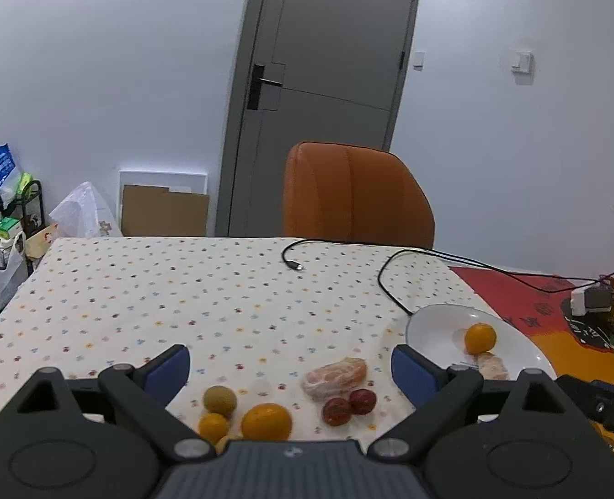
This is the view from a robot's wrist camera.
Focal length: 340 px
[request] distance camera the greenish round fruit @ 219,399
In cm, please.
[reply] Its depth is about 24.7cm.
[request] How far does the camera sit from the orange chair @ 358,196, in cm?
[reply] I'd say 81.9cm.
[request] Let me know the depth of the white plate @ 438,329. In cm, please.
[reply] Around 39.7cm.
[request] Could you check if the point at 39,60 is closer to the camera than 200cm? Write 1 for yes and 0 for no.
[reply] 1
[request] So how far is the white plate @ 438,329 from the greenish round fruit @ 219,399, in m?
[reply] Straight line: 0.279m.
